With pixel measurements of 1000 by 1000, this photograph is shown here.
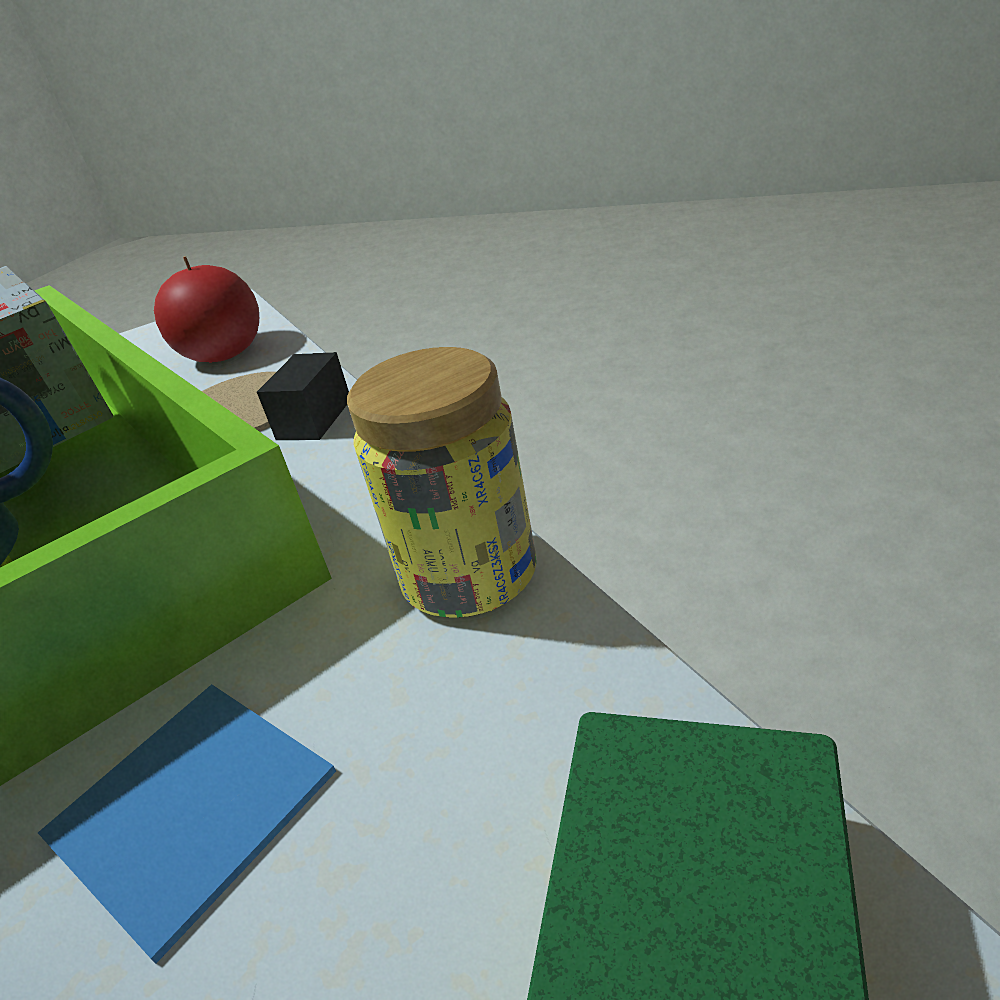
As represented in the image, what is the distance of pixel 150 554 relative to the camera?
28.9cm

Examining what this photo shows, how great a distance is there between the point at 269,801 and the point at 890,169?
131.31 inches

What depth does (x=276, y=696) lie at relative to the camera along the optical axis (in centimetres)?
29.7

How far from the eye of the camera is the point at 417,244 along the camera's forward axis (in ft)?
10.84

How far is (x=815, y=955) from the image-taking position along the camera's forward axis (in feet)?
0.53

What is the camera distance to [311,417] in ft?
1.49

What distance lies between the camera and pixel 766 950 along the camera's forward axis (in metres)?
0.16

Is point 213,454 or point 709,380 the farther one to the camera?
point 709,380

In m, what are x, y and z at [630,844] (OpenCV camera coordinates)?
(0.033, 0.086, 0.186)

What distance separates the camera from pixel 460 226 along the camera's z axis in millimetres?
3422

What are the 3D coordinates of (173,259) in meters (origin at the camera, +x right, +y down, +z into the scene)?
(-1.663, -1.225, 3.783)

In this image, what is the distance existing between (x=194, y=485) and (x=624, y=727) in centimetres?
18.9

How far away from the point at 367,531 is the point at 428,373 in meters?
0.12

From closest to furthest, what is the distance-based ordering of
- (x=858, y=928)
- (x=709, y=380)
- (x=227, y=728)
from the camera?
(x=858, y=928), (x=227, y=728), (x=709, y=380)

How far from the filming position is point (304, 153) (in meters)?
3.65

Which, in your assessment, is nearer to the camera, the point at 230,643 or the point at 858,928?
the point at 858,928

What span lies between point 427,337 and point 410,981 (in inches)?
92.25
